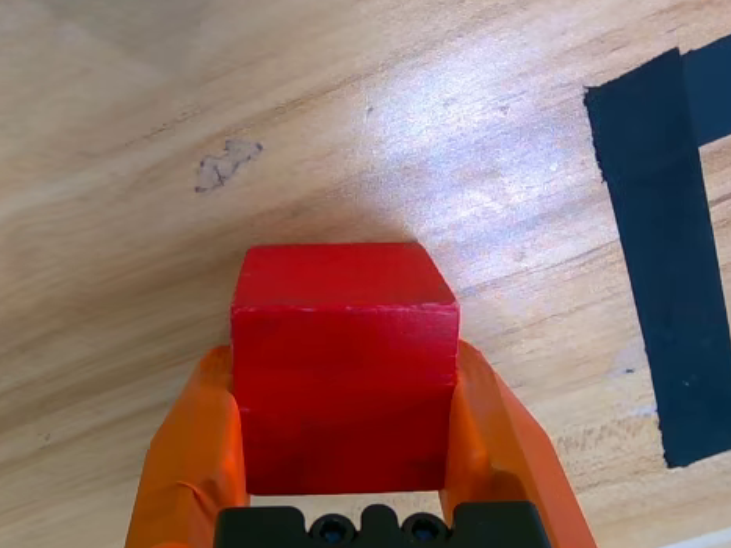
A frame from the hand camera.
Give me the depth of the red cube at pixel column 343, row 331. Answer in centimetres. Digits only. 10.5
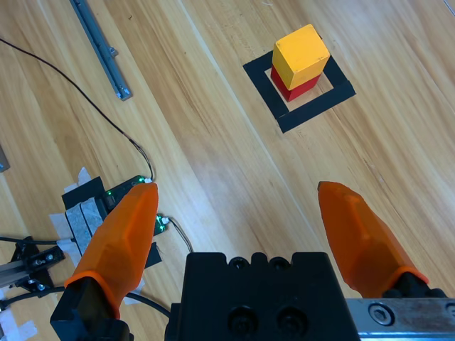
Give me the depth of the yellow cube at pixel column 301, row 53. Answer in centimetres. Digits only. 26.8
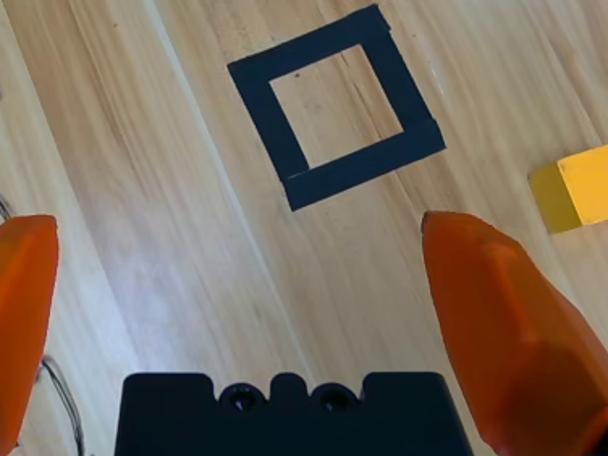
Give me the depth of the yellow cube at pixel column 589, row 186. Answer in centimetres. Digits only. 34.5
